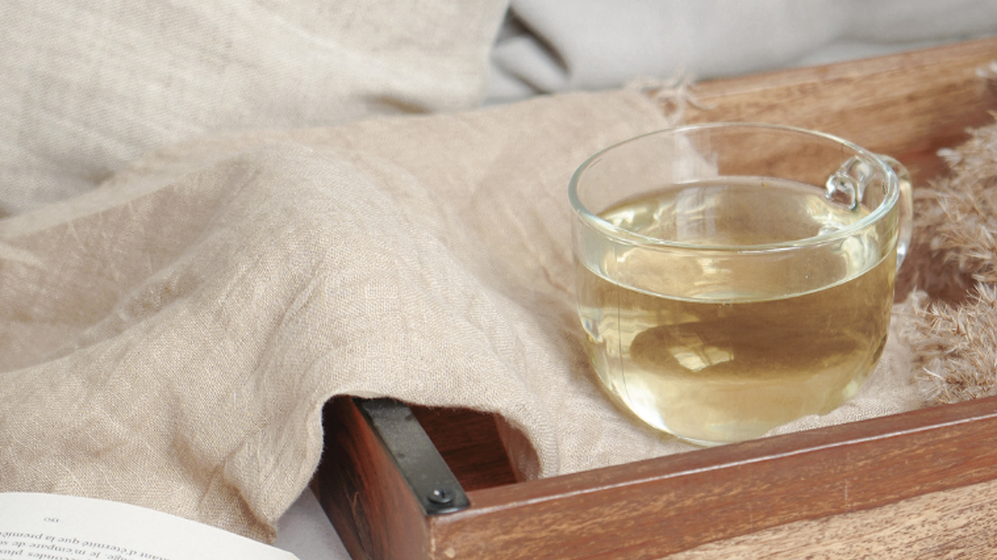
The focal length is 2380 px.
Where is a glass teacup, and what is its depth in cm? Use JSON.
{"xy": [735, 272], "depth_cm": 71.2}
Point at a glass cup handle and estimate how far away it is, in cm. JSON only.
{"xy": [902, 205], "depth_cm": 76.7}
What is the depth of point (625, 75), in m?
0.94
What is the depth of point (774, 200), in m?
0.77
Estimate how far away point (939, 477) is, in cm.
68.0
